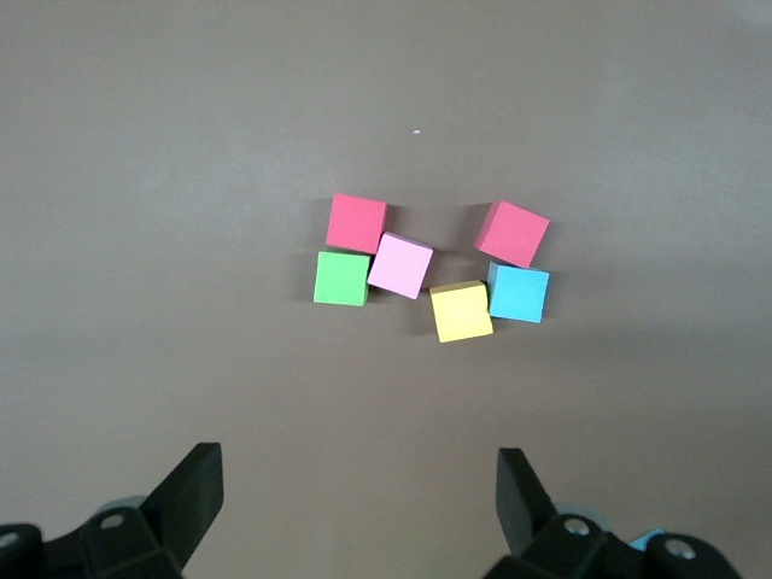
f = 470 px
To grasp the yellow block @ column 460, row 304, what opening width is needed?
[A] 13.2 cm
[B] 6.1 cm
B

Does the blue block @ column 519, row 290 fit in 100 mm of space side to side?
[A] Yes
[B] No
A

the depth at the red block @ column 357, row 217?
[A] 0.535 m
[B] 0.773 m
A

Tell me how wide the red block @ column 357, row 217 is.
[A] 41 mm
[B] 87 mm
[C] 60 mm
C

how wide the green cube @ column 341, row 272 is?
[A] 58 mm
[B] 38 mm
A

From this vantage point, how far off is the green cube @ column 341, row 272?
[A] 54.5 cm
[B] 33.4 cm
A

